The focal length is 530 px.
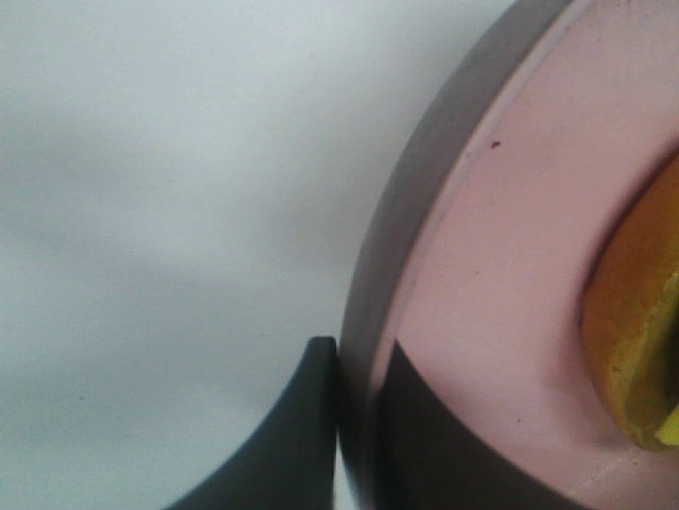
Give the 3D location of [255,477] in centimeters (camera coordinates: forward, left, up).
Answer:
(6.5, 1.0, -3.0)

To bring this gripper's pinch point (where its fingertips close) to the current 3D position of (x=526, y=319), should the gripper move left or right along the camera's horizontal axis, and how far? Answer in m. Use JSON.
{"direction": "right", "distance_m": 0.048}

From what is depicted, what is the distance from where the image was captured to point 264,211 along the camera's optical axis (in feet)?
0.620

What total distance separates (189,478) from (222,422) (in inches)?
1.13

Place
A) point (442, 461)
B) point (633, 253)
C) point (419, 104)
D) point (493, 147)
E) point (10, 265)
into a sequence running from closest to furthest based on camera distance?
1. point (442, 461)
2. point (493, 147)
3. point (633, 253)
4. point (10, 265)
5. point (419, 104)

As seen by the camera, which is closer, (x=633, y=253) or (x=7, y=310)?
(x=633, y=253)

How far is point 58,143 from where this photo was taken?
15.7 centimetres

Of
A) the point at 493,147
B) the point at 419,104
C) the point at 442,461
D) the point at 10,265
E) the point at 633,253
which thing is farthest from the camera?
the point at 419,104

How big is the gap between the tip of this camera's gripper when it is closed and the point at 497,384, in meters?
0.045

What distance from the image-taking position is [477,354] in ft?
0.436

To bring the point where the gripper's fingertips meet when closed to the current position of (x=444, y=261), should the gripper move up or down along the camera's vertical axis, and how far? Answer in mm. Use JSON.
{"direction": "up", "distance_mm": 26}

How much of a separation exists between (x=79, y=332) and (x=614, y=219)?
0.166 meters

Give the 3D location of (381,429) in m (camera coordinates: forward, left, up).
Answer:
(0.081, -0.006, -0.029)

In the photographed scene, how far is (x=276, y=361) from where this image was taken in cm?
21.4

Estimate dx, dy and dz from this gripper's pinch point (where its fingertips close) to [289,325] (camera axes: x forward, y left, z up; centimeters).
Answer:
(9.0, 2.0, -0.4)

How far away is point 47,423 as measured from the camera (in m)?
0.182

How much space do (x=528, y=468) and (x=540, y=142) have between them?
9.2 centimetres

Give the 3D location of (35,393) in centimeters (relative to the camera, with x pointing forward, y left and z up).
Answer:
(17.6, 10.0, -5.2)

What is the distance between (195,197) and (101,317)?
0.051 meters

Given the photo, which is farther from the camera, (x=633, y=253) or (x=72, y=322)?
(x=72, y=322)

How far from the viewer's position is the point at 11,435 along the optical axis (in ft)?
0.585

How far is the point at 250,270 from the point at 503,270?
0.099 meters

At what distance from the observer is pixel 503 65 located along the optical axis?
0.263 ft

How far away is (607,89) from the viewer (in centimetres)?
11.5

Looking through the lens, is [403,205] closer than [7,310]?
Yes

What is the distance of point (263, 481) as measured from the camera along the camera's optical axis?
2.54 inches

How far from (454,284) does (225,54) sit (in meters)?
0.101
